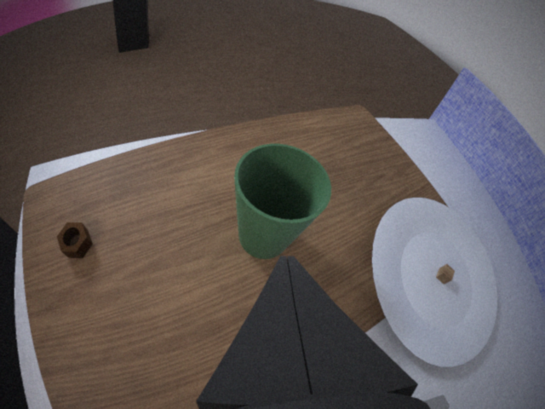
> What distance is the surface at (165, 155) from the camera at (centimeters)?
36cm, roughly.
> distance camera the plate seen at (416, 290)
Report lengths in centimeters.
Estimated at 32cm.
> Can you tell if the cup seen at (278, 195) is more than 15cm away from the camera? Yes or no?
yes
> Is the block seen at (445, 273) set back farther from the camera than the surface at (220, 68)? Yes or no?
no
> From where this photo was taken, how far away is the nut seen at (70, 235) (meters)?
0.26m from the camera.
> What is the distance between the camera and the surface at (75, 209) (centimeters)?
Approximately 29cm.
